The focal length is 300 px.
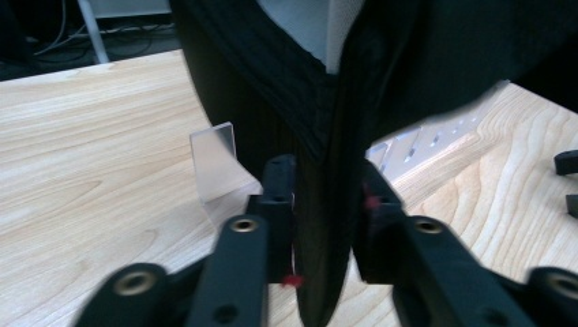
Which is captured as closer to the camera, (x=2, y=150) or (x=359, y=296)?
(x=359, y=296)

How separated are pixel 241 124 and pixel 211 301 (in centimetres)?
13.7

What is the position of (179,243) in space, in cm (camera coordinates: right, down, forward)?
(-7.4, 5.2, 19.5)

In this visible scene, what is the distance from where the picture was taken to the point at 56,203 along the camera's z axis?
0.665 feet

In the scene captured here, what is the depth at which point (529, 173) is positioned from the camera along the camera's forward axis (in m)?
0.294

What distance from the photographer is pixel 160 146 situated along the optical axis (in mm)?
254

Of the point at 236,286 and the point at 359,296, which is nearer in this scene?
the point at 236,286

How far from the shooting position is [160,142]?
25.7cm

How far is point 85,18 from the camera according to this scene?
125.0cm

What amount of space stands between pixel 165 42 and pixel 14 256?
1.803 meters

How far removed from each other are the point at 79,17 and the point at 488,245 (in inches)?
74.32

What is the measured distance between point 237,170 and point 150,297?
6.41 inches

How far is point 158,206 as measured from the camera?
0.213m

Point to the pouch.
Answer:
(327, 136)

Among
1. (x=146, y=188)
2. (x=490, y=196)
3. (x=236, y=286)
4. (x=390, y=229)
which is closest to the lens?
(x=236, y=286)

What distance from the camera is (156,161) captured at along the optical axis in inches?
9.49

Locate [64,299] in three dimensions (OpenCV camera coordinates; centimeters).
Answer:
(-12.6, 7.5, 16.3)

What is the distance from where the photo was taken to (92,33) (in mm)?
1279
